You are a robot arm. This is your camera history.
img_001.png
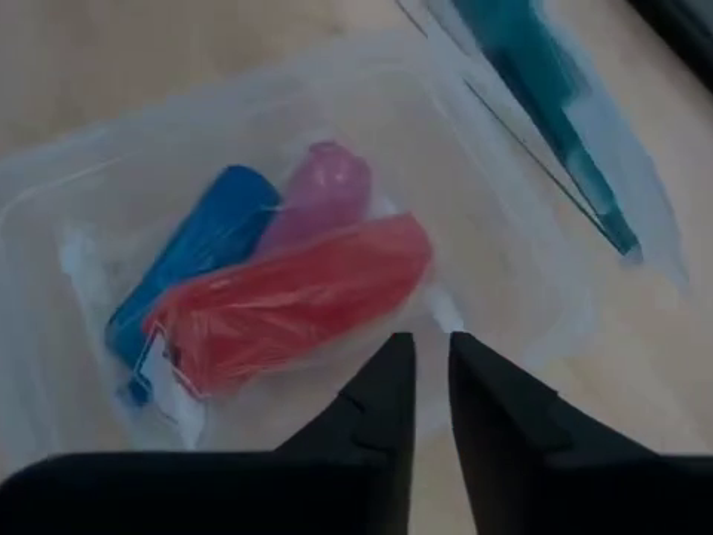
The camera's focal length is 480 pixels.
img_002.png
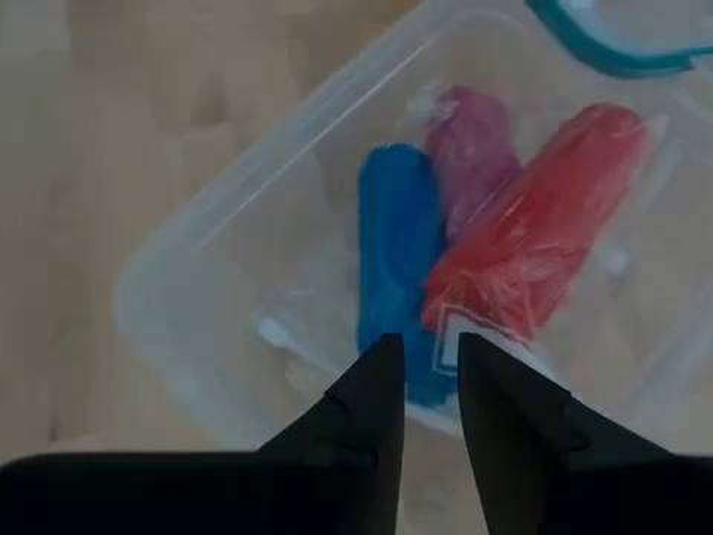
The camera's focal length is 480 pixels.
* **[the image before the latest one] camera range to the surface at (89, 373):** 9.7 in.
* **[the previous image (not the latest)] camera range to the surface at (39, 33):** 12.4 in.
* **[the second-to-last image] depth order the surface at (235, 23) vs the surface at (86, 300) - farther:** The surface at (235, 23).
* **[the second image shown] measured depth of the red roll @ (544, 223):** 6.5 in.
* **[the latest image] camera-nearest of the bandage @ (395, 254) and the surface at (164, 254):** The bandage @ (395, 254).
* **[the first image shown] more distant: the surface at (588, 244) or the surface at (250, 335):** The surface at (588, 244).
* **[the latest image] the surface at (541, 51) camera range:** 11.3 in.
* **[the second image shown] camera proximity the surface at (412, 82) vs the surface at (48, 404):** The surface at (48, 404).
